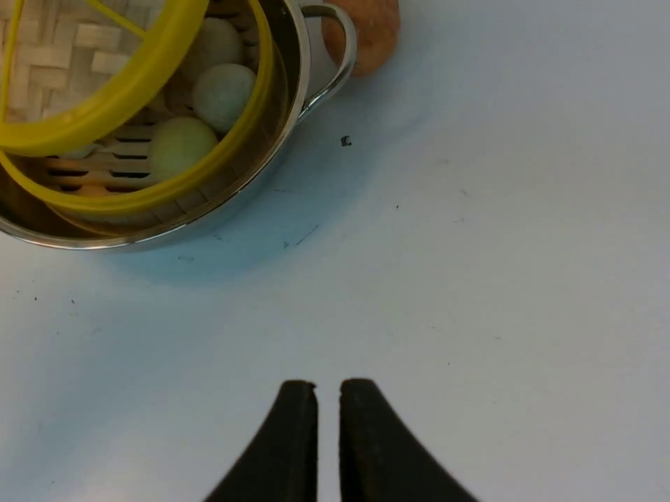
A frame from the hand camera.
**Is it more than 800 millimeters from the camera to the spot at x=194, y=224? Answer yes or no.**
No.

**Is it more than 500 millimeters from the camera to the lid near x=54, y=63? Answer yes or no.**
No.

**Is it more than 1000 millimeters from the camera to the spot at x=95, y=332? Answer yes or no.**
No.

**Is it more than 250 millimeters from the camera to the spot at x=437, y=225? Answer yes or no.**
Yes.

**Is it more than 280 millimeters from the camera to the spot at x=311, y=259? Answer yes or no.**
Yes.

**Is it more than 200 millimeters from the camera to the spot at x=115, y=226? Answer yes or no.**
Yes.

